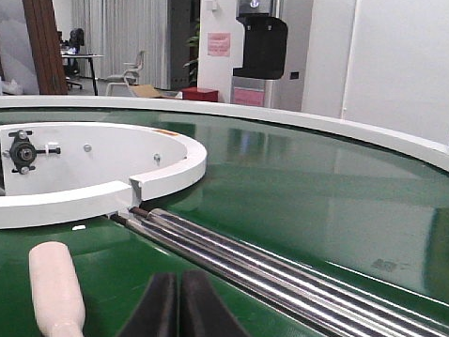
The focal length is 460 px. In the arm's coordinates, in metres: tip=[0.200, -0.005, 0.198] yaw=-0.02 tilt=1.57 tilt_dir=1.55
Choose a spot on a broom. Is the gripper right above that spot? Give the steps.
Broom: pixel (58, 304)
Going straight down, the gripper lands: below the image
Offset right in the image: about -0.082 m
Offset up in the image: about 0.198 m
Image right, in the arm's axes = (cos(yaw), sin(yaw)) = (cos(-0.02), sin(-0.02)) = (1.000, -0.020)
Image up, in the arm's axes = (-sin(yaw), cos(yaw)) = (0.020, 1.000)
Move = offset right * image right + offset up * image up = -0.082 * (1.000, -0.020) + 0.198 * (0.020, 1.000) = (-0.078, 0.200) m
Target = tip + move = (0.200, -0.005) + (-0.078, 0.200) = (0.122, 0.195) m
Distance to move = sqrt((-0.078)^2 + 0.200^2) = 0.215 m
Lined up (within 0.02 m)? 0.215 >= 0.02, so no
